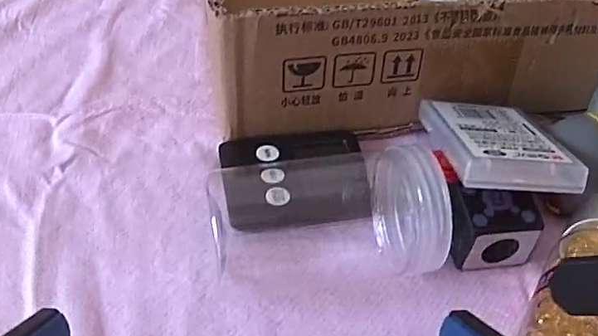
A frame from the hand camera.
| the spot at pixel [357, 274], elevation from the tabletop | 0.0cm |
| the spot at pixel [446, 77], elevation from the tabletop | 3.6cm |
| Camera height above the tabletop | 21.2cm |
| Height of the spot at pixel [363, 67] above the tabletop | 4.5cm |
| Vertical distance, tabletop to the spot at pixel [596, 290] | 7.6cm |
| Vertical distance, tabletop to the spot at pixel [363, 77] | 3.9cm |
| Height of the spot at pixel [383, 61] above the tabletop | 4.7cm |
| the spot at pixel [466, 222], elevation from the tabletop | 2.4cm |
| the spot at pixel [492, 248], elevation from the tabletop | 1.5cm |
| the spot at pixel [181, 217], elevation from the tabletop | 0.0cm |
